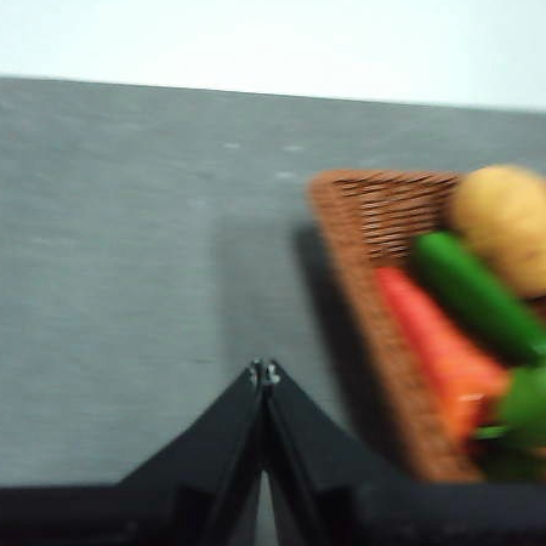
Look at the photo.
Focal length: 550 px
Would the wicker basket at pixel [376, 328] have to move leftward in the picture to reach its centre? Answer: yes
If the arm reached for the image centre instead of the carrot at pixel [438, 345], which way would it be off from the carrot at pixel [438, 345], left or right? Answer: left
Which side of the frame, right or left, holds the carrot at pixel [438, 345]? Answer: right
